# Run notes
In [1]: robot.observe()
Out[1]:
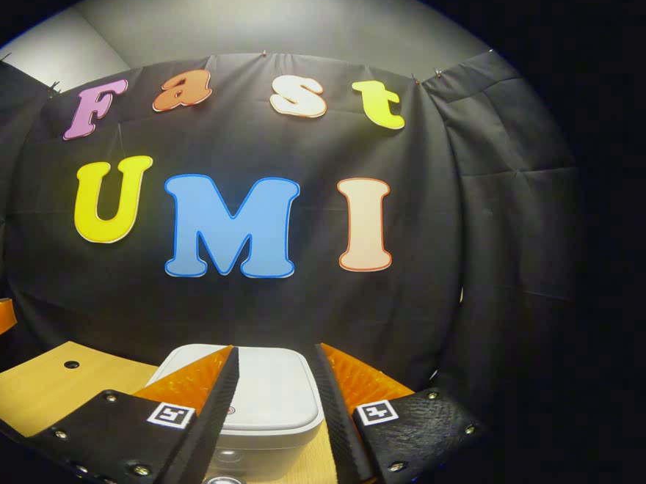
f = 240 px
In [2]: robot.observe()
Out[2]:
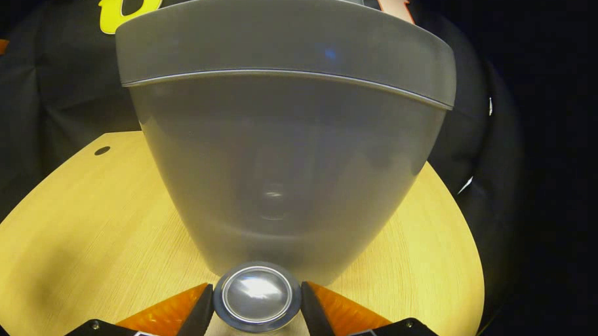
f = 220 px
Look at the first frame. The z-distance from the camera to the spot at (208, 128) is 52.6 centimetres.
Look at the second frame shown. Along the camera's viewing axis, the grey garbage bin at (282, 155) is 9.7 centimetres out.
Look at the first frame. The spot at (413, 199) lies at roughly 72.0 centimetres from the camera.
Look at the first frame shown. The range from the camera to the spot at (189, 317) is 51.9 centimetres.
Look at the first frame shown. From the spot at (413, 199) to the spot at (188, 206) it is 66.9 centimetres.
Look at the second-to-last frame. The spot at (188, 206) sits 51.3 centimetres from the camera.
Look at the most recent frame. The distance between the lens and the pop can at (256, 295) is 11.0 centimetres.
